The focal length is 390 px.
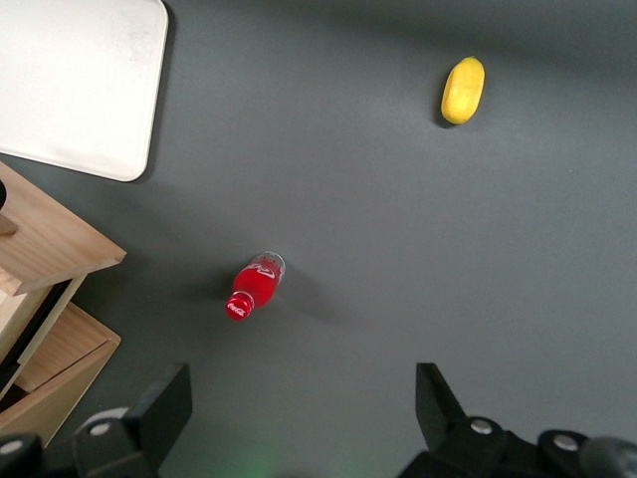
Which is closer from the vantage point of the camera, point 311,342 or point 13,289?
point 13,289

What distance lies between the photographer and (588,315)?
60.2cm

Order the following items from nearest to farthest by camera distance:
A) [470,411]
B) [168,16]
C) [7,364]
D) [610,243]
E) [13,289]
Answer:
[13,289]
[7,364]
[168,16]
[610,243]
[470,411]

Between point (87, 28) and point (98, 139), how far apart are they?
0.510 ft

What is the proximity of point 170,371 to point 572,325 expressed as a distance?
2.165 feet

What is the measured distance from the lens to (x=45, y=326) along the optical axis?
402mm

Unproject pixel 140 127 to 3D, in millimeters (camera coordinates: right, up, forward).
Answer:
(-271, 166, 567)

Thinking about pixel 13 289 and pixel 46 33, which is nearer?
pixel 13 289

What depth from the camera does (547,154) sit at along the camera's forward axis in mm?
562

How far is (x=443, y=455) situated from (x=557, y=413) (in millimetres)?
700

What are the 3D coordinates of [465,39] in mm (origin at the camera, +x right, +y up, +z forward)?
(201, 283, 538)

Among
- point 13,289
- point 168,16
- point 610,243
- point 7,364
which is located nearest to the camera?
point 13,289

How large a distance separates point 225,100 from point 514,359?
0.605 m

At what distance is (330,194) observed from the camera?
0.578 metres

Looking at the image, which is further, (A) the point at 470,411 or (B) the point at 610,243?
(A) the point at 470,411

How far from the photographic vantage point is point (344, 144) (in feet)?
1.854

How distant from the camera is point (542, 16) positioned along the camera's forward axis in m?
0.532

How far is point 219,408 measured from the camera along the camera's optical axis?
639 mm

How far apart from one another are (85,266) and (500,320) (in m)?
0.574

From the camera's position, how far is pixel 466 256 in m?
0.589

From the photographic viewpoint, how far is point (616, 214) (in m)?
0.575

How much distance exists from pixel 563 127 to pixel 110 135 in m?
0.670

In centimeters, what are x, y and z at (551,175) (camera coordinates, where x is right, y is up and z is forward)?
(34.1, 9.5, 56.7)
